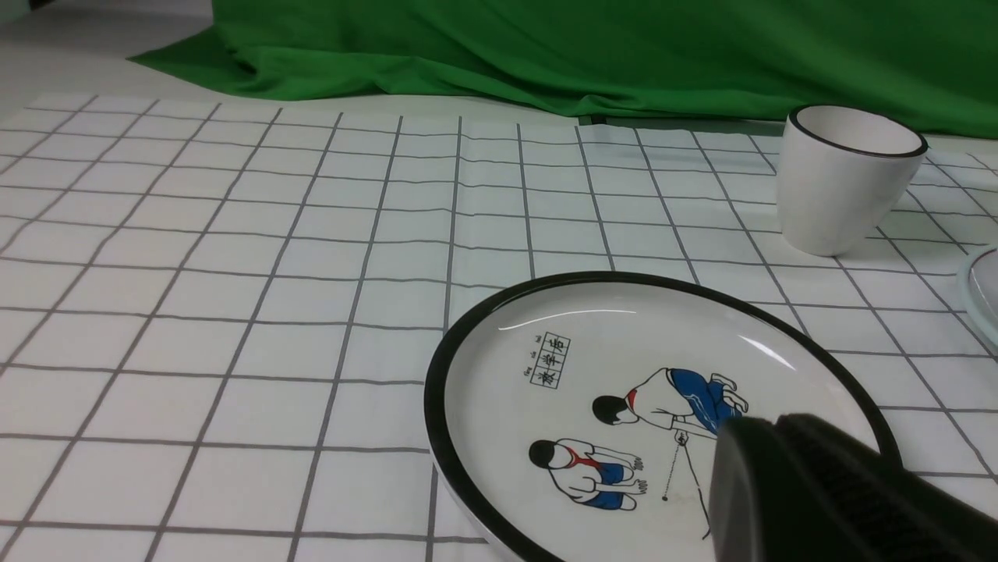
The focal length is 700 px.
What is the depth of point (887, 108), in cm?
61.6
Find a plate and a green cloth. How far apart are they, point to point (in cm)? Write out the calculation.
Plate: pixel (597, 365), depth ≈ 32.6 cm
Green cloth: pixel (580, 57), depth ≈ 60.1 cm
Gap in the image plane ≈ 23.4 cm
Depth gap = 60.1 - 32.6 = 27.5 cm
Total distance = √(gap in the image plane² + depth gap²) = √(23.4² + 27.5²) = 36.1 cm
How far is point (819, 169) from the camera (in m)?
0.399
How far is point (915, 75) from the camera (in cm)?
61.0
